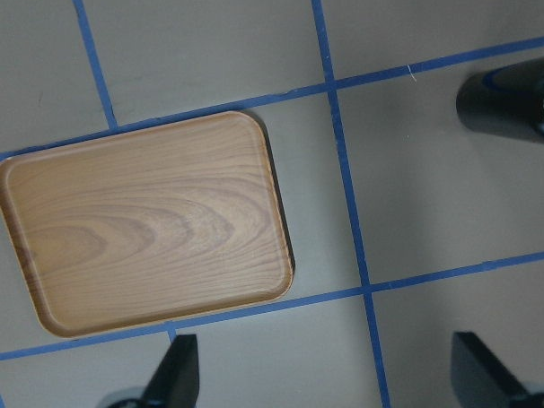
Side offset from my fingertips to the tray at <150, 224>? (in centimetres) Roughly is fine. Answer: left 17 centimetres
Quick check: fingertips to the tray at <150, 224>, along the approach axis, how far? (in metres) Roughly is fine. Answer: 0.32 metres
